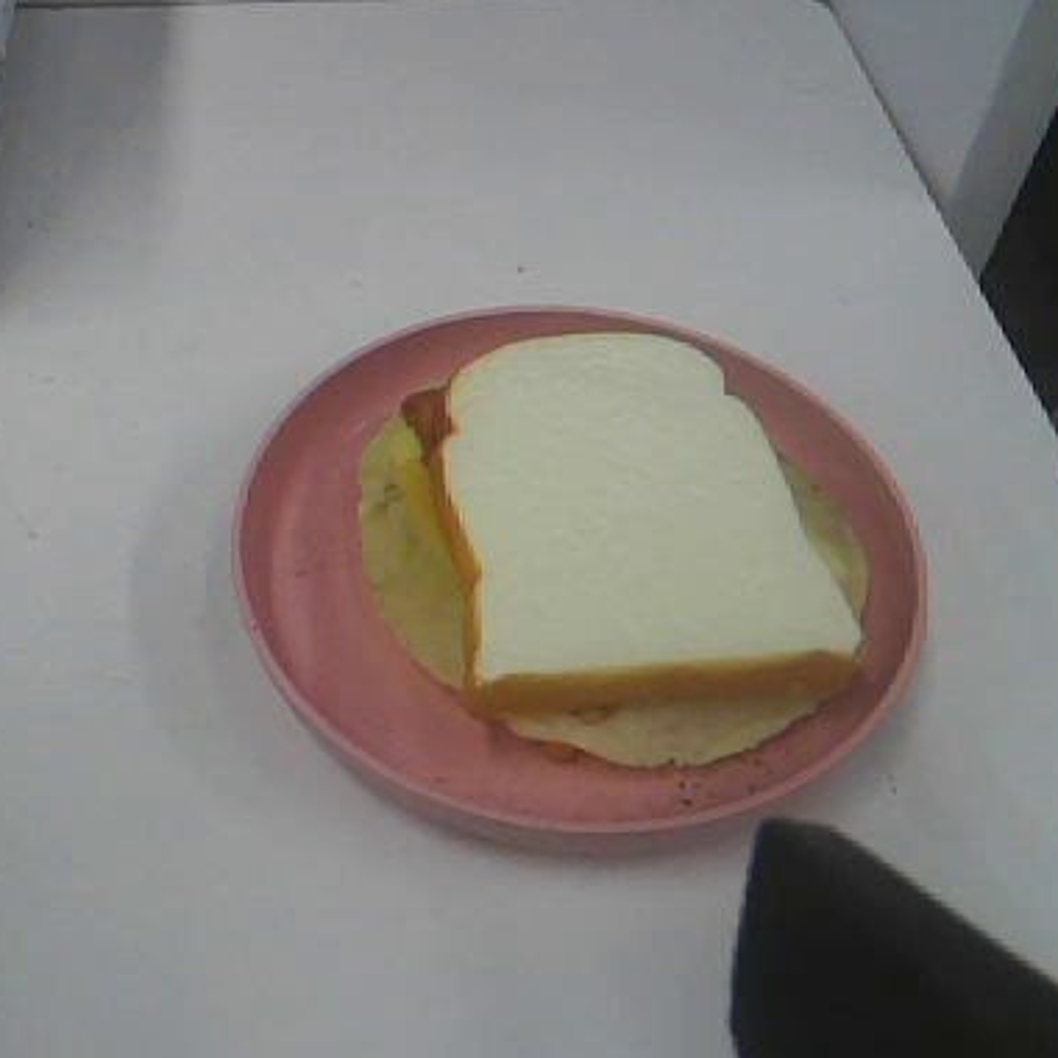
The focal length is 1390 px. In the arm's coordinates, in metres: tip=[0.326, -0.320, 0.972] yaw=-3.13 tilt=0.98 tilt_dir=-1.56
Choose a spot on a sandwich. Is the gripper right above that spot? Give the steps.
Sandwich: pixel (633, 522)
Where the gripper would land: below the picture
Error right in the picture ≈ 0.091 m
Error up in the picture ≈ 0.198 m
Picture right, in the arm's axes = (cos(yaw), sin(yaw)) = (cos(-3.13), sin(-3.13)) = (-1.000, -0.012)
Picture up, in the arm's axes = (-sin(yaw), cos(yaw)) = (0.012, -1.000)
Move = error right × picture right + error up × picture up = 0.091 × (-1.000, -0.012) + 0.198 × (0.012, -1.000) = (-0.089, -0.199) m
New position = tip + move = (0.326, -0.320) + (-0.089, -0.199) = (0.237, -0.519) m
Length of the move = √((-0.089)² + (-0.199)²) = 0.218 m
Lined up (within 0.02 m)? 0.218 ≥ 0.02, so no
